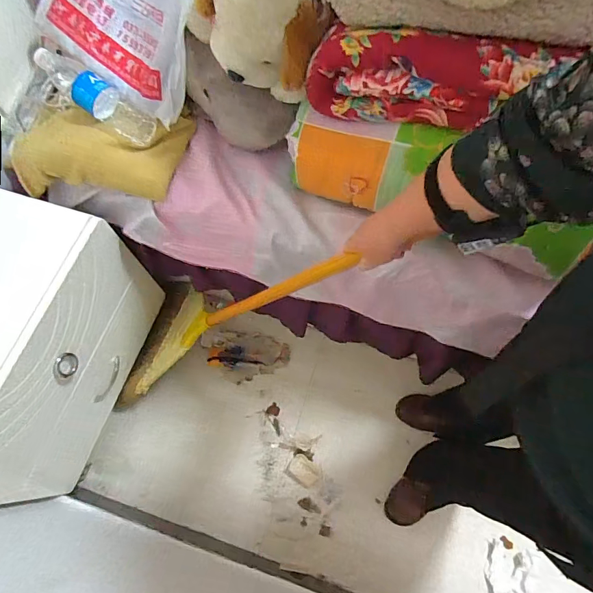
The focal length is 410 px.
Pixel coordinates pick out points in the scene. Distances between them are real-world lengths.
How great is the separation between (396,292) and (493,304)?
0.163 meters

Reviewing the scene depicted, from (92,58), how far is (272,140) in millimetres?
375

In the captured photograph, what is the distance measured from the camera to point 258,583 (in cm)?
76.1

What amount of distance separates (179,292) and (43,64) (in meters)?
0.579

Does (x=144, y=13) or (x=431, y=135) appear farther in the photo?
(x=144, y=13)

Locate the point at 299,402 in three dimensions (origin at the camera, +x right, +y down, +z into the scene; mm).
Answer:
(8, 280, 1067)

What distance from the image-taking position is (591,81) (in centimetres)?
23.5

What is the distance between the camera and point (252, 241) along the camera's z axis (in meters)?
0.751

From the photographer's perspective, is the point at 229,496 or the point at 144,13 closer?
the point at 144,13

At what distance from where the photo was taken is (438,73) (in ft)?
1.638

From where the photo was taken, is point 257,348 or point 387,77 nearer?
point 387,77

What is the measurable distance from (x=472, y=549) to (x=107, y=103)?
119.0cm

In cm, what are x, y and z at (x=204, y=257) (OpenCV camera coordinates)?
(-18.8, -8.0, 83.0)

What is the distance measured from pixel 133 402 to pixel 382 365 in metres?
0.664

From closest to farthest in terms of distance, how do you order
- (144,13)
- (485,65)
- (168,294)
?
1. (485,65)
2. (144,13)
3. (168,294)

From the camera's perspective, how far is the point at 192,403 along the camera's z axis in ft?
3.518

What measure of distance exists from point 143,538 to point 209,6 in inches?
36.42

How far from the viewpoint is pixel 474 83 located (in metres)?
0.493

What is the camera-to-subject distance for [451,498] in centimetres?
92.4

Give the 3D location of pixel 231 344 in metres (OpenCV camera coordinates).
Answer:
(-0.176, 0.131, 1.104)

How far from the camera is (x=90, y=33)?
0.737 m

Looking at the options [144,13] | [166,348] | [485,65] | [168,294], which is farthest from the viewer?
[168,294]

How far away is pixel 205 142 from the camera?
0.749 metres
